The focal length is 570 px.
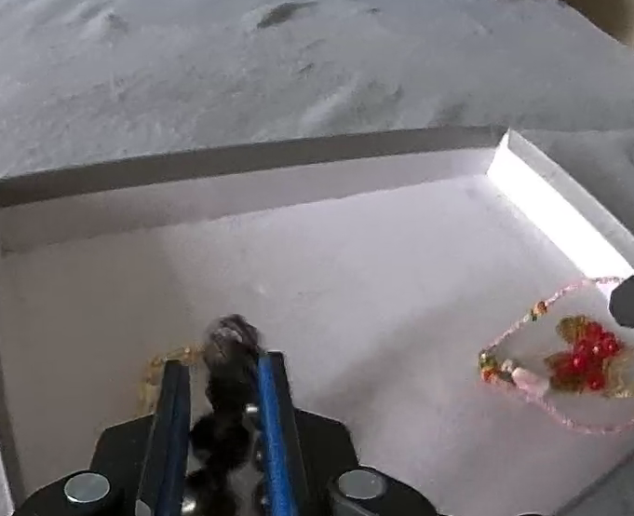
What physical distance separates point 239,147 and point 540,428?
17.5 cm

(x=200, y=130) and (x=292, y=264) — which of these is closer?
(x=292, y=264)

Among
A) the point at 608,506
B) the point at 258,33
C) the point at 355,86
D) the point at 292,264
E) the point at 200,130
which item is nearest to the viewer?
the point at 608,506

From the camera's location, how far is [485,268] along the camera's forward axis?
0.28 m

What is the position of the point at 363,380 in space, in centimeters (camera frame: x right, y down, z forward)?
(1.8, 4.6, 21.5)

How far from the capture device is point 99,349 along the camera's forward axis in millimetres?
194

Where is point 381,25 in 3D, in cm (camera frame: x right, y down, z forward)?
(7.2, -23.8, 56.0)

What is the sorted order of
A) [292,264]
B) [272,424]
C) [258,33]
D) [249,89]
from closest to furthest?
[272,424]
[292,264]
[249,89]
[258,33]

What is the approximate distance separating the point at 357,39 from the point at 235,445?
1.495ft

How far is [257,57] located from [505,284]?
259 mm

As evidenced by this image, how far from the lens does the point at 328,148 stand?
10.73 inches

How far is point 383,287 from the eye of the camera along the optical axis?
0.26 meters

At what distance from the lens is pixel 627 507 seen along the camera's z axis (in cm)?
19.4

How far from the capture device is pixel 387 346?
230mm

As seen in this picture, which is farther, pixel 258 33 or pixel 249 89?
pixel 258 33

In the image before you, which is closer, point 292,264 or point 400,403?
point 400,403

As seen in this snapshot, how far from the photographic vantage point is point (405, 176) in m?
0.31

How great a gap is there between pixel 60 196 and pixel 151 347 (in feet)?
0.24

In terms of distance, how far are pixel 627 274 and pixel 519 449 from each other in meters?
0.13

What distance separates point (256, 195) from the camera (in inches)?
10.42

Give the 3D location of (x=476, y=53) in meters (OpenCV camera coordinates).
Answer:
(0.173, -0.211, 0.563)

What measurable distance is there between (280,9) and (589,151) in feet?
1.03

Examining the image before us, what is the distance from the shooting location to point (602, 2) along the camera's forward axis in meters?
1.38
